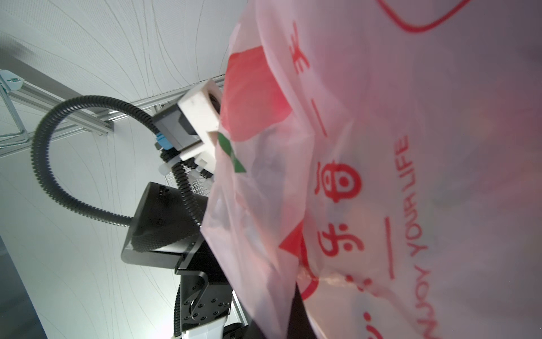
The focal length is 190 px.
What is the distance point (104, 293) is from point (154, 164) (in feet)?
1.34

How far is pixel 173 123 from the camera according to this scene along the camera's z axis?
141mm

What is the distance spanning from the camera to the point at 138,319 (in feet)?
2.04

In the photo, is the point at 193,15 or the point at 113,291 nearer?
the point at 193,15

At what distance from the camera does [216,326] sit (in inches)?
10.19

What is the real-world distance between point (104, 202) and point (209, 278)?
65.6 centimetres

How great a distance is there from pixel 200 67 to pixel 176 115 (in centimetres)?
60.8

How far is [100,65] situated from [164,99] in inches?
8.47

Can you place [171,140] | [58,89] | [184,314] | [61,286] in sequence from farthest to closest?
1. [61,286]
2. [58,89]
3. [184,314]
4. [171,140]

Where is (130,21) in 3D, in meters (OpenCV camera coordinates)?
(-0.316, -0.284, 0.402)

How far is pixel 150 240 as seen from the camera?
17.1cm

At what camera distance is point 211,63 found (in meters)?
0.65

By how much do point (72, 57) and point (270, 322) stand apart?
0.64m

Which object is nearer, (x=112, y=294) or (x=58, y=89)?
(x=58, y=89)

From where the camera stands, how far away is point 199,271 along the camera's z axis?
203 millimetres

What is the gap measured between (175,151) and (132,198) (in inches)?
25.57

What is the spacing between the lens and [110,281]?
61.4 cm

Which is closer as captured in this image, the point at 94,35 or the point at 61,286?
the point at 94,35

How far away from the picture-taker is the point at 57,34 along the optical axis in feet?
1.21

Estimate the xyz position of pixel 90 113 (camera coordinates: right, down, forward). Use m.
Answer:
(-0.597, -0.150, 0.599)

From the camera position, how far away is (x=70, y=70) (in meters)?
0.45

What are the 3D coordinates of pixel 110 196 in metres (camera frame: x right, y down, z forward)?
(-0.568, 0.101, 0.637)

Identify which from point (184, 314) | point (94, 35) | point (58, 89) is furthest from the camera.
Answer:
point (58, 89)
